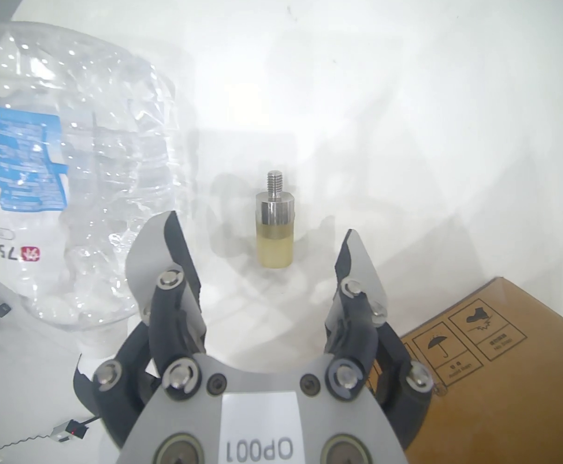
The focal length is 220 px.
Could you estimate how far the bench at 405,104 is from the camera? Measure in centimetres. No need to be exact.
I'd estimate 14 cm.
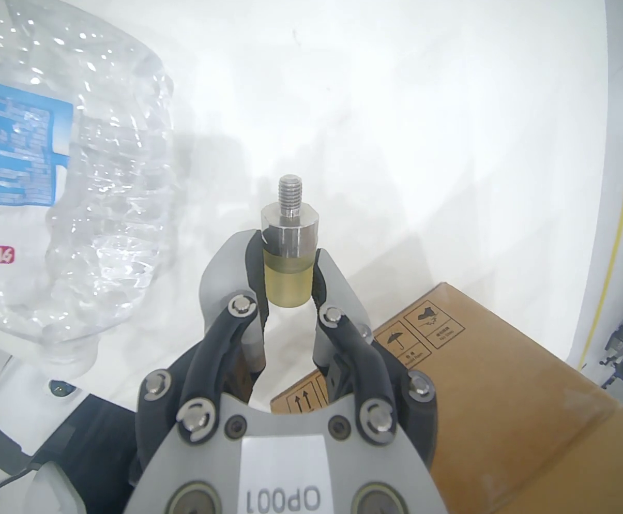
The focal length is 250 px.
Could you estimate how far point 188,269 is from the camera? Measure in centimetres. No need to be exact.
I'd estimate 17 cm.
